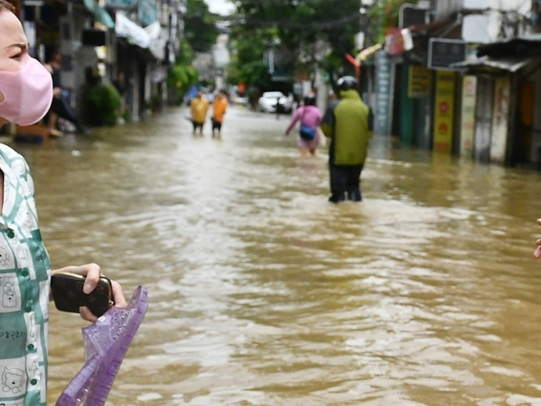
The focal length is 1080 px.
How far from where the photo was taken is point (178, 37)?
74.9m

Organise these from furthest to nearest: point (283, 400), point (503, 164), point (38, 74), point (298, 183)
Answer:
point (503, 164) → point (298, 183) → point (283, 400) → point (38, 74)

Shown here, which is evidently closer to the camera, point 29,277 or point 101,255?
point 29,277

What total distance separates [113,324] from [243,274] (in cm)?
557

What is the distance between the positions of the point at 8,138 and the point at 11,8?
72.8ft

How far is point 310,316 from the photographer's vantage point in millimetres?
6737

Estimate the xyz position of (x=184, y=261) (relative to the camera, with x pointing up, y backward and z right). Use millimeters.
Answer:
(-481, -8821, -705)

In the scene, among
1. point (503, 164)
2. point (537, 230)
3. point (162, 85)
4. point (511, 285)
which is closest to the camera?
point (511, 285)

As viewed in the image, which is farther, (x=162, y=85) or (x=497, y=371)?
(x=162, y=85)

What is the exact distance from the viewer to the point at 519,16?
2526 centimetres

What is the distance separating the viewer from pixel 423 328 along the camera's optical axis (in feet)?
21.2

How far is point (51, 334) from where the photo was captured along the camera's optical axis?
236 inches

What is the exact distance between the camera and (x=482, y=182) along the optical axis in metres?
18.9

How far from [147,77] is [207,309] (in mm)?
52354

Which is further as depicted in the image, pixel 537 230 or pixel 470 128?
pixel 470 128

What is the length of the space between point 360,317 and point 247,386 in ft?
5.83

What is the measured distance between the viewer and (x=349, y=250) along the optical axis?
9714 mm

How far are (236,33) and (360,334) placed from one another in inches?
2005

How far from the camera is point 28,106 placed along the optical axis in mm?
2371

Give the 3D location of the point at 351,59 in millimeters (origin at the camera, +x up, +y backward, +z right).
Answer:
(2204, -16642, 1256)

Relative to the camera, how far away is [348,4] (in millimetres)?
49551

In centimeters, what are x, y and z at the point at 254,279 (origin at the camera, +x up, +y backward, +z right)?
(-58, -809, -12)

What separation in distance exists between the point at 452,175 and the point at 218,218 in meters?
9.71
